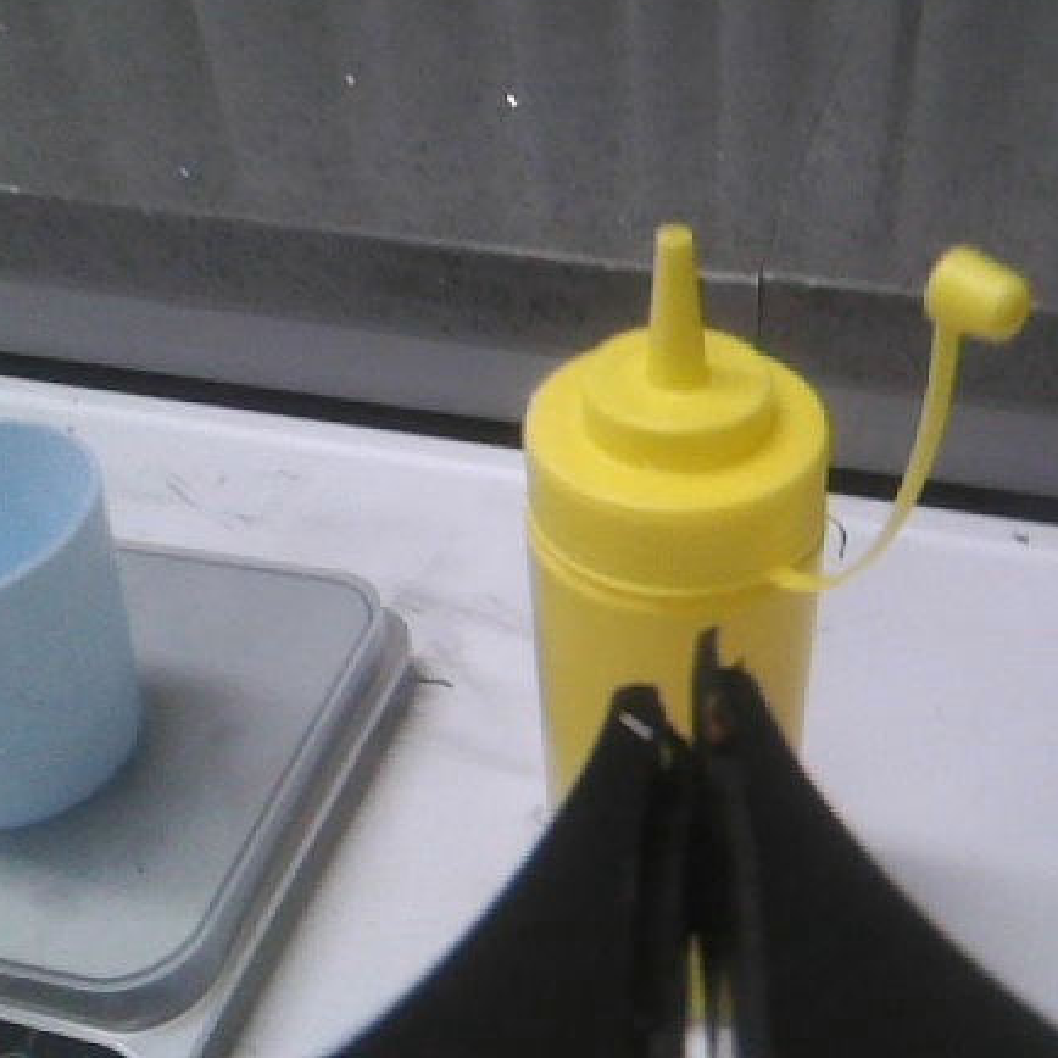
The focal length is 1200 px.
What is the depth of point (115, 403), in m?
0.533
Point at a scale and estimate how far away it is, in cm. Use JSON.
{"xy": [118, 925], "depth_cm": 28.4}
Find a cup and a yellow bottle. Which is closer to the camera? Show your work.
Cup: at (15, 669), depth ≈ 26.5 cm
Yellow bottle: at (676, 442), depth ≈ 21.3 cm
Depths: 21.3 < 26.5
Closer to the camera: yellow bottle
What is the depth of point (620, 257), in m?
0.450
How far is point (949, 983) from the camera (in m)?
0.067
